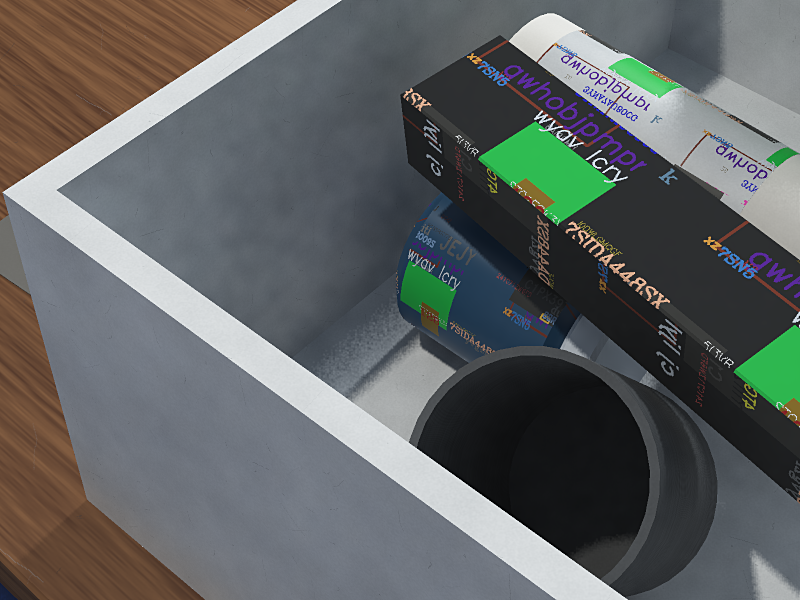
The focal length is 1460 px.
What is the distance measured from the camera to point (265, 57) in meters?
0.51

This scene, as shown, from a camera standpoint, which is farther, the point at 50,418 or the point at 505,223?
the point at 50,418

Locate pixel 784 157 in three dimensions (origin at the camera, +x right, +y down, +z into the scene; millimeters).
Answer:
(142, -53, 540)

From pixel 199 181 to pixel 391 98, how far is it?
10.5cm

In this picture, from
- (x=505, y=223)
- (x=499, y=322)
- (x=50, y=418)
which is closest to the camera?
(x=505, y=223)

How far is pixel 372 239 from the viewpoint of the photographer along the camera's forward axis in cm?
63.1

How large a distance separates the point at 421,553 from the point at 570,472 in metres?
0.16

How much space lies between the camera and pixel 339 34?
53.4cm

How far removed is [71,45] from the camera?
2.546 ft

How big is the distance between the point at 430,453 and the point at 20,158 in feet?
1.09

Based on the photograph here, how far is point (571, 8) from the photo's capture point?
66.4cm

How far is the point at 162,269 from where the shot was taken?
436 millimetres

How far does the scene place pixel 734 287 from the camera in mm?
463

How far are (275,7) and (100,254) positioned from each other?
0.39m

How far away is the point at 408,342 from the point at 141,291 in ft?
0.73

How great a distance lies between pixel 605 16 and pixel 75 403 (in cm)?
32.2

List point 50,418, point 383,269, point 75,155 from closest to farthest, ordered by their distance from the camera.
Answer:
point 75,155, point 50,418, point 383,269

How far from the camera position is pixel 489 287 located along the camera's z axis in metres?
0.57

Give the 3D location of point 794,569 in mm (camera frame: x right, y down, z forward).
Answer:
(151, 103, 561)

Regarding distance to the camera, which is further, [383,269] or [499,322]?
[383,269]

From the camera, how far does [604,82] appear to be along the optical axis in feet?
1.84

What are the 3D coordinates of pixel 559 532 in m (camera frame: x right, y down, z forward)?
(0.060, 0.087, 0.549)

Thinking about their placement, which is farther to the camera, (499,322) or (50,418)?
(50,418)
